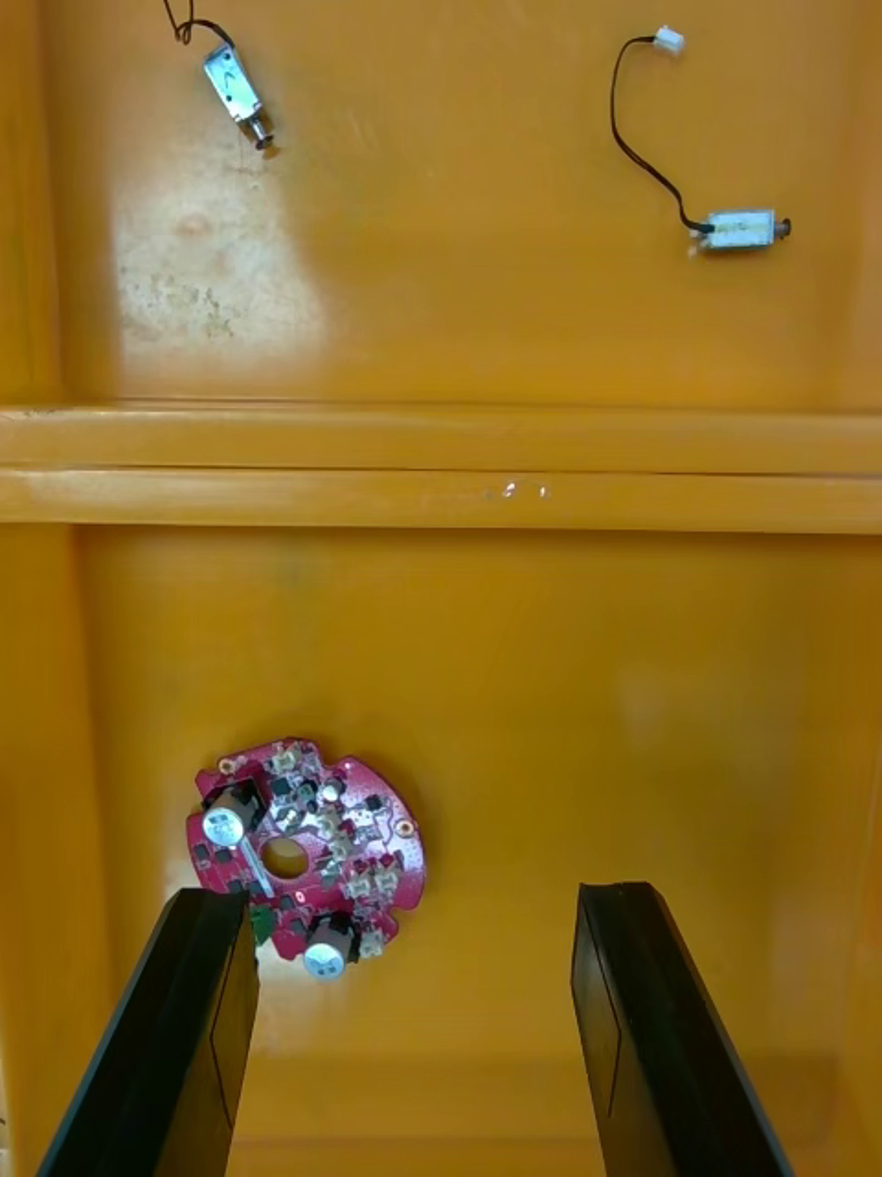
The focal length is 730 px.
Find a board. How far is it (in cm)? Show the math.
Location: (304, 850)
Endpoints: (220, 759), (394, 934)
Size in pixels = sqrt((394 - 220)^2 + (934 - 759)^2) = 247 px
Physical size ≈ 9.4 cm
Distance from the camera = focal length * physical size / size in pixels = 730 * 9.4 / 247 = 27.8 cm
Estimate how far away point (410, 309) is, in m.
0.244
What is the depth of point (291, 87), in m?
0.231
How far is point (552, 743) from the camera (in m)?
0.272
